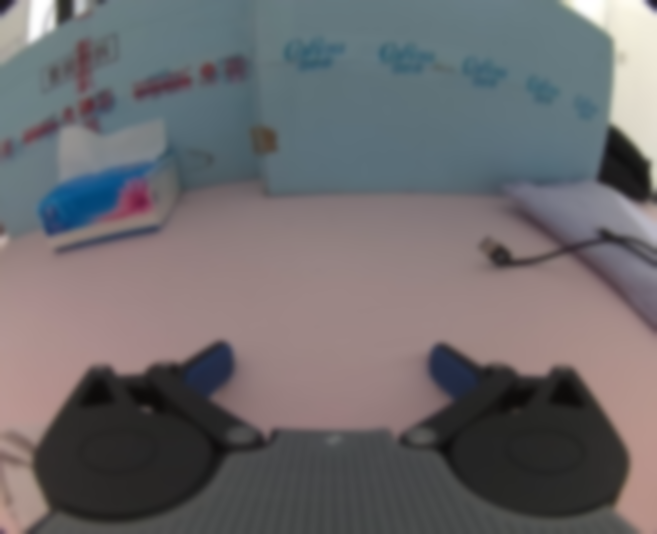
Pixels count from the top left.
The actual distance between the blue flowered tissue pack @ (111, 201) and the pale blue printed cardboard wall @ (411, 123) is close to 30.1cm.
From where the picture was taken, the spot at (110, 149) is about 25.8cm away.
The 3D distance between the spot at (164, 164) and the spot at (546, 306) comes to 36.3cm.
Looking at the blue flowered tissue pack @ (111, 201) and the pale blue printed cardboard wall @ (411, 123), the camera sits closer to the blue flowered tissue pack.
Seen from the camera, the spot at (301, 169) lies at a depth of 29.6cm.
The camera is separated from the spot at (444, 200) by 30.5cm.
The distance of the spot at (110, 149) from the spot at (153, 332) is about 24.4cm.
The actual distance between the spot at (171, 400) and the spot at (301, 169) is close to 26.9cm.
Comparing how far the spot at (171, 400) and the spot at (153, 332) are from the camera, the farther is the spot at (153, 332).
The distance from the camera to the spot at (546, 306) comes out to 17.4cm.
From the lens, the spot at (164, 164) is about 26.7cm away.
